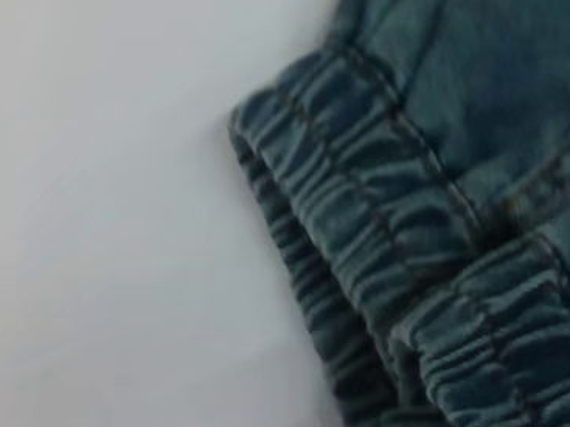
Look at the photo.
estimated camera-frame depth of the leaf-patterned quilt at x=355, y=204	Not found
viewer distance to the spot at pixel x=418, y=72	10.6 inches
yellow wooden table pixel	Not visible
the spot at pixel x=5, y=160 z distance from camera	11.9 inches
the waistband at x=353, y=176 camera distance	10.4 inches
